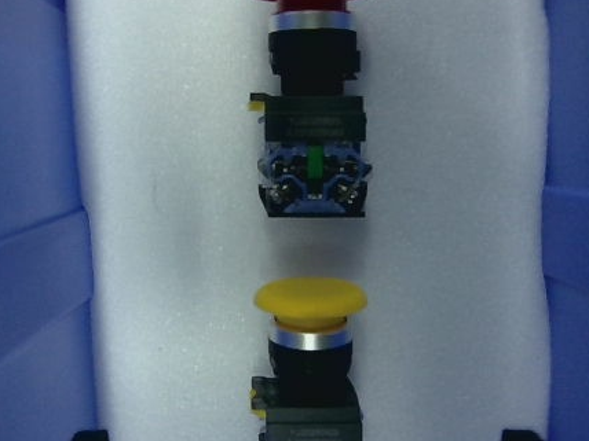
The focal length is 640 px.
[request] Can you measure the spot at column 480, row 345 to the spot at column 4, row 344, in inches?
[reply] 6.5 inches
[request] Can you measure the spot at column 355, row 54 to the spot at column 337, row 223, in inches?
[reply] 2.5 inches
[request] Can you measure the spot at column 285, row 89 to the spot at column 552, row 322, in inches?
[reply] 5.1 inches
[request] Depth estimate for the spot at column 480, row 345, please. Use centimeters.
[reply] 24.3 centimeters
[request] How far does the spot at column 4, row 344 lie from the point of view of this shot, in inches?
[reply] 6.4 inches
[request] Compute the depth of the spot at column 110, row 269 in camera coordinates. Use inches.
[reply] 9.3 inches
